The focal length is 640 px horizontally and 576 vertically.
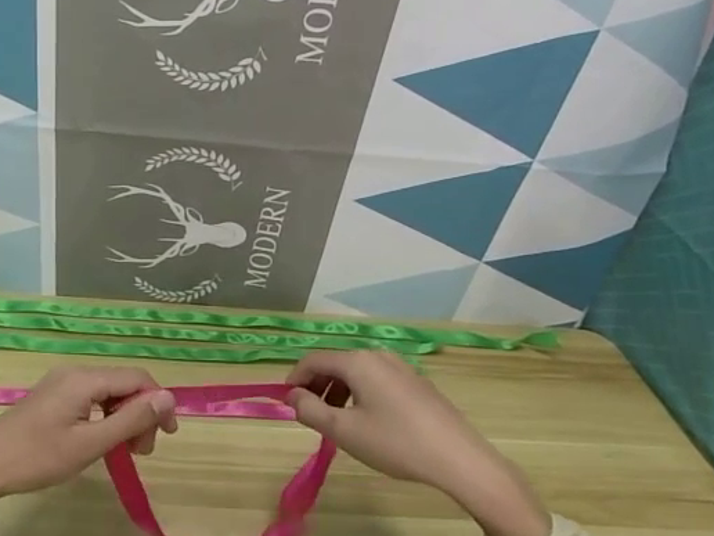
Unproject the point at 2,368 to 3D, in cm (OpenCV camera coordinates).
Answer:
(-44.0, 14.7, 75.6)

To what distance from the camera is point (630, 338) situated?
865mm

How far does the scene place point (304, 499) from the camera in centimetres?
53.2

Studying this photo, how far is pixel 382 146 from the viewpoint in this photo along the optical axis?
0.662 metres

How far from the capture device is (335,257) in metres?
0.749

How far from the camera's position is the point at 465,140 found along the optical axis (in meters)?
0.677

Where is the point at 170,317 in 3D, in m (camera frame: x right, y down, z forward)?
(-0.213, 0.067, 0.733)

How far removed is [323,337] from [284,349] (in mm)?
56

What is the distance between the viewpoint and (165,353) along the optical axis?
68.0 cm

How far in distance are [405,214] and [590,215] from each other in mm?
205

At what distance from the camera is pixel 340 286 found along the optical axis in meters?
0.781

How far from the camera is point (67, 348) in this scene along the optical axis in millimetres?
652

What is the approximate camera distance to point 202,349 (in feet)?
2.304

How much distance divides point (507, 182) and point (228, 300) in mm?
342

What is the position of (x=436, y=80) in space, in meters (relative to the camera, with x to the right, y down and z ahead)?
(0.074, -0.197, 0.624)
